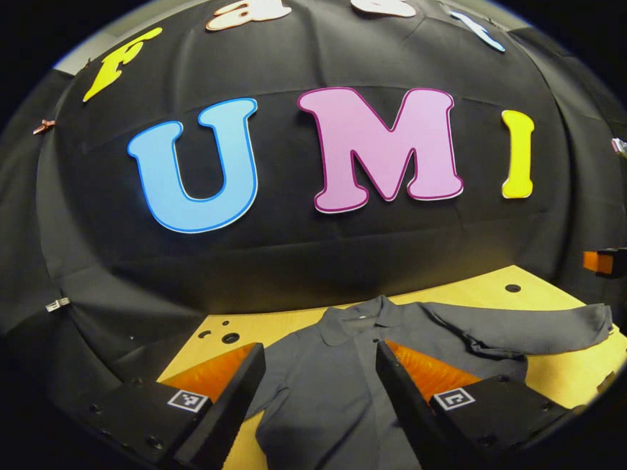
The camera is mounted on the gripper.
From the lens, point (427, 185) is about 18.2in away.
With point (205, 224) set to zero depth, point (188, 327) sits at 5.3in.
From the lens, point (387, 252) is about 21.9in away.
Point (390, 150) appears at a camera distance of 17.2in.
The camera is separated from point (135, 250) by 20.9in.
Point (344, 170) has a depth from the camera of 18.1in.
